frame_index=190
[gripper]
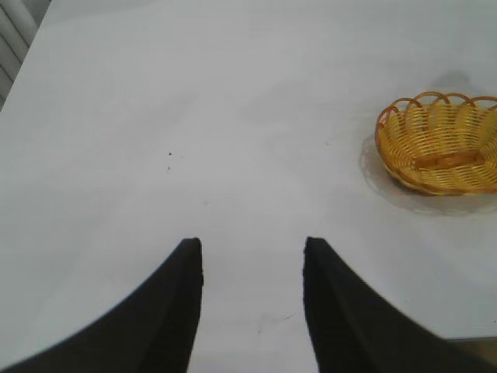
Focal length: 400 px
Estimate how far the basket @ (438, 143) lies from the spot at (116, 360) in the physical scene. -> 40.3 centimetres
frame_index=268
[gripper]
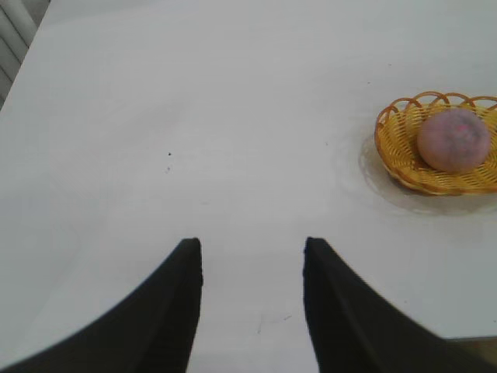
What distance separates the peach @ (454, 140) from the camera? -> It's 37.0 centimetres away.
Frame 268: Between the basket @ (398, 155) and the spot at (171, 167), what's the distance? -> Roughly 23.9 centimetres.
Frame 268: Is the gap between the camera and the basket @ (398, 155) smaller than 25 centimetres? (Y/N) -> N
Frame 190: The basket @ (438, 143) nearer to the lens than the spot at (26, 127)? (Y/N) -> Y
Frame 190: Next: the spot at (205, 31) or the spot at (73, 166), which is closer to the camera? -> It looks like the spot at (73, 166) is nearer.
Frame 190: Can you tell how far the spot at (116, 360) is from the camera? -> The depth is 6.3 centimetres.
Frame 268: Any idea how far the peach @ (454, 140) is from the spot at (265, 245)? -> 20.0 centimetres
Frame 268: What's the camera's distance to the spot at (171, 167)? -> Roughly 44.5 centimetres from the viewpoint.
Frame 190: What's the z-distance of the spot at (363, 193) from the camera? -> Estimated at 41.6 centimetres.
